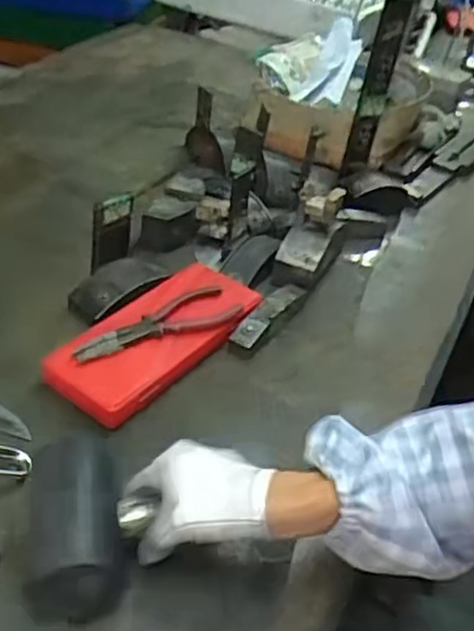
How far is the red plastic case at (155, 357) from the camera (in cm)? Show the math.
Edge pixels: (69, 402), (232, 278)
Real size ≈ 21.1 cm
Size in the image = sqrt((232 - 69)^2 + (402 - 278)^2) = 205 px
Focal length ≈ 670 px
Depth = focal length * real size / size in the image = 670 * 21.1 / 205 = 69.0 cm
